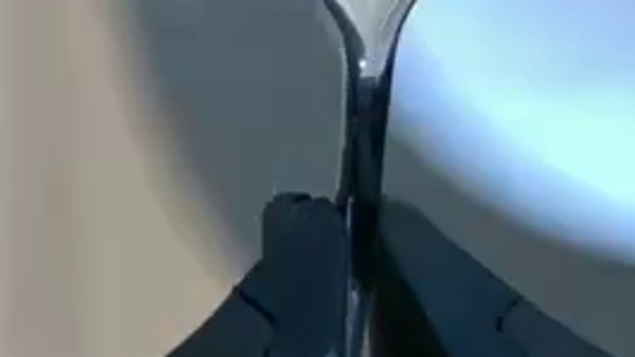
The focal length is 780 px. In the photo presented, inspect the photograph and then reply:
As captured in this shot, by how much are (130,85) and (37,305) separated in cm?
13.1

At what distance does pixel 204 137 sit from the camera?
0.307m

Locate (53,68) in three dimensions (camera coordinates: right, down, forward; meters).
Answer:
(-0.117, -0.049, 0.335)

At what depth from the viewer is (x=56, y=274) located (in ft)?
1.202

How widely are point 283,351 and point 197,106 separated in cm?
24.7

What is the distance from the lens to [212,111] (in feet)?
0.989

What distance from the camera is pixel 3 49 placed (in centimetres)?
34.6

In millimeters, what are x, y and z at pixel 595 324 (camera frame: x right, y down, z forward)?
(78, 40, 226)

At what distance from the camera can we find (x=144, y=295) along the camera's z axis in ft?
1.115

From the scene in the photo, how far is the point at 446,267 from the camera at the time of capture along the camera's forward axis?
0.083 metres

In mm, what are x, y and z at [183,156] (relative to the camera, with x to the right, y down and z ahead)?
(-55, -9, 314)

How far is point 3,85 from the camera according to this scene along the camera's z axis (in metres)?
0.354

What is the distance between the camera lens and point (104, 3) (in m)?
0.307

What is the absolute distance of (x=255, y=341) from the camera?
0.067m

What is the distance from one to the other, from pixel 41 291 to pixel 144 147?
0.103 meters
